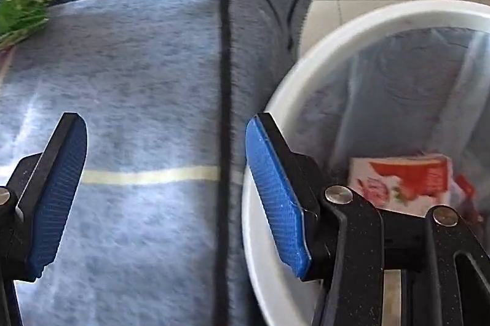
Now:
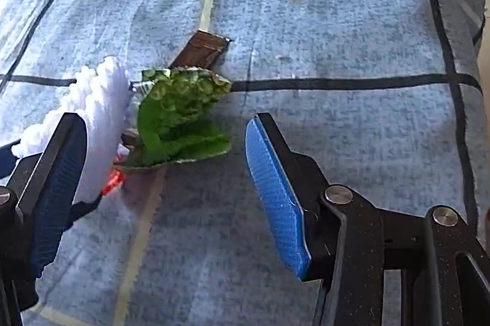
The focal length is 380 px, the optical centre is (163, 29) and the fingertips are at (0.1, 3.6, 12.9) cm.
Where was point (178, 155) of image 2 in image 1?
[17, 33]
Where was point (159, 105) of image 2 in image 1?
[9, 5]
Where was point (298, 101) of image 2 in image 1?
[105, 1]
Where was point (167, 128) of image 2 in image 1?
[15, 20]
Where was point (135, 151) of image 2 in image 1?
out of view
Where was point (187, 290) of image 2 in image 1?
[19, 120]
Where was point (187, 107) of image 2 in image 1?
[28, 5]
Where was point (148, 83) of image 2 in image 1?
out of view
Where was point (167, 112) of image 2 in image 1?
[15, 9]
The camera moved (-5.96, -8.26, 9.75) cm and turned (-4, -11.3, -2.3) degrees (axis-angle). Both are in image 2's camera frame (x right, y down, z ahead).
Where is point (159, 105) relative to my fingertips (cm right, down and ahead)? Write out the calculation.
In image 1: (9, 5)
Lens distortion: small
With the camera's turn undone = (9, 5) rotated by (4, 11.3, 2.3) degrees = (92, -24)
Disparity in y = -24 - 105 = -129 px
Pixels from centre = -24 - 29 = -53 px
Depth = (focal length * move down - pixels from centre * move ahead) / disparity = (380 * (-8.26) - (-53) * 9.75) / (-129) = (-3138.8 - (-516.75)) / (-129) = -2622.05 / (-129) = 20.3 cm
Right of the camera = (x - centre x) * depth / focal length = (159 - 163) * 20.3 / 380 = -0.2 cm
Down from the camera = (y - centre y) * depth / focal length = (105 - 29) * 20.3 / 380 = 4.1 cm
From the fingertips = (right, down, depth) - fingertips = (-0.2, 4.1, 20.3) - (0.1, 3.6, 12.9) = (-0.3, 0.5, 7.4) cm
Between the fingers? no
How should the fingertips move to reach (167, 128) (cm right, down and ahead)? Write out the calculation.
In image 1: (15, 20)
Lens distortion: small
With the camera's turn undone = (15, 20) rotated by (4, 11.3, 2.3) degrees = (97, -10)
Disparity in y = -10 - 128 = -138 px
Pixels from centre = -10 - 29 = -39 px
Depth = (focal length * move down - pixels from centre * move ahead) / disparity = (380 * (-8.26) - (-39) * 9.75) / (-138) = (-3138.8 - (-380.25)) / (-138) = -2758.55 / (-138) = 20.0 cm
Right of the camera ≈ 0.2 cm
Down from the camera ≈ 5.4 cm
From the fingertips = (right, down, depth) - fingertips = (0.2, 5.4, 20.0) - (0.1, 3.6, 12.9) = (0.1, 1.8, 7.1) cm
Between the fingers? no
